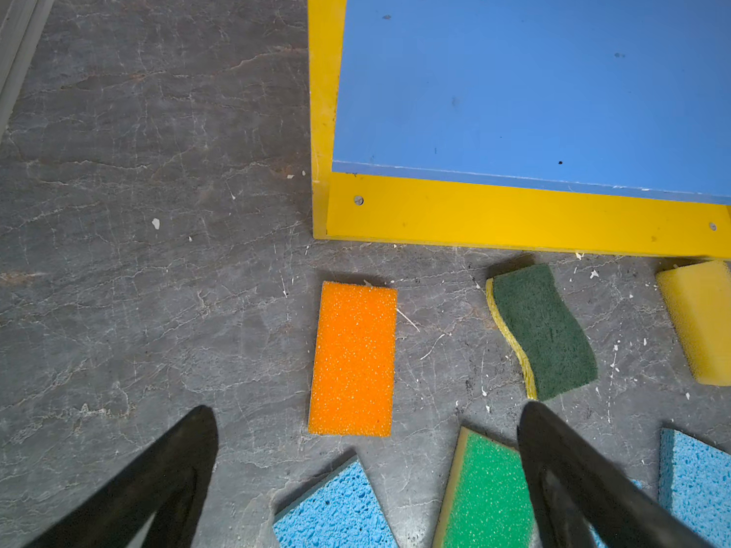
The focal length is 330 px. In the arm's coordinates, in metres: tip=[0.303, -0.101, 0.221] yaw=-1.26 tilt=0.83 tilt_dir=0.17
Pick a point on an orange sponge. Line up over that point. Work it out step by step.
Orange sponge: pixel (352, 357)
Spot straight below the gripper: (334, 390)
Offset right in the picture ~ 0.015 m
Offset up in the picture ~ 0.025 m
Picture right, in the arm's axes = (cos(yaw), sin(yaw)) = (cos(-1.26), sin(-1.26)) = (0.306, -0.952)
Picture up, in the arm's axes = (-sin(yaw), cos(yaw)) = (0.952, 0.306)
Move = offset right * picture right + offset up * picture up = 0.015 * (0.306, -0.952) + 0.025 * (0.952, 0.306) = (0.028, -0.007) m
New position = tip + move = (0.303, -0.101) + (0.028, -0.007) = (0.331, -0.108) m
Distance to move = sqrt(0.028**2 + (-0.007)**2) = 0.029 m
Already lined up (within 0.02 m)? 0.029 >= 0.02, so no
